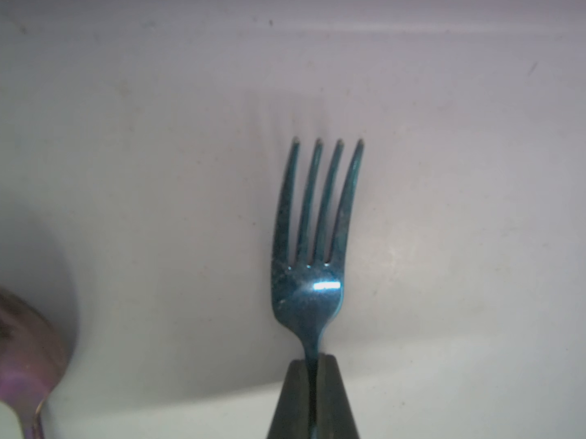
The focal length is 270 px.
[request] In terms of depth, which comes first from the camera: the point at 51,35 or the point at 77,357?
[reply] The point at 51,35.
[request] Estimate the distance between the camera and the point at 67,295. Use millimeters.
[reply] 78 millimetres.
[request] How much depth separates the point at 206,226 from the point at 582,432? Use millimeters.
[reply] 61 millimetres.
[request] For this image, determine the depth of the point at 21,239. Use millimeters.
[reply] 72 millimetres.
